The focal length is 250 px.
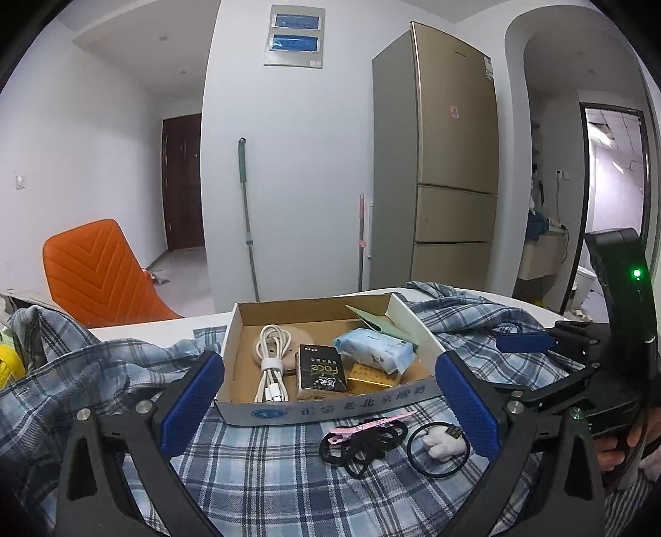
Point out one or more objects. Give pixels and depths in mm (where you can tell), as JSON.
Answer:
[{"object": "cardboard box", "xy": [331, 407], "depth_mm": 208}, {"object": "white cable", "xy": [271, 364]}, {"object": "black pack", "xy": [320, 372], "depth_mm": 247}, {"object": "tissue pack", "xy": [374, 349], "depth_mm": 247}]

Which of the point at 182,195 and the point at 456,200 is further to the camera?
the point at 182,195

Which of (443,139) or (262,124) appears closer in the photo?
(443,139)

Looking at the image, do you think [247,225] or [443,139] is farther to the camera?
[247,225]

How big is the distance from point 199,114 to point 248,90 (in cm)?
281.2

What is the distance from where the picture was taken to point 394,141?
42.01 inches

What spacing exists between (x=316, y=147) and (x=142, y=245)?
2659 millimetres

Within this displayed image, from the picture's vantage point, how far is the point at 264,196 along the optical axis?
1255 millimetres

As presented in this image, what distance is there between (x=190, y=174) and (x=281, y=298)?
299.2 cm

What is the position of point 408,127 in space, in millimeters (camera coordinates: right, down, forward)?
(342, -661, 929)

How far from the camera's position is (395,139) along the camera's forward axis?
1.06m

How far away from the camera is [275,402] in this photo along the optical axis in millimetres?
195

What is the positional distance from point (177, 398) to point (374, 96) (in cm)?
157.0

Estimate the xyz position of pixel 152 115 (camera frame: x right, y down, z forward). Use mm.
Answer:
(-2517, -2303, 2352)

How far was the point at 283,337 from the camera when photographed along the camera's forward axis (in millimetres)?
299

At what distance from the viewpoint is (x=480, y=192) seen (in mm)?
1023

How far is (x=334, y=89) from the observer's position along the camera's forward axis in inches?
44.30

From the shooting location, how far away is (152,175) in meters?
2.73
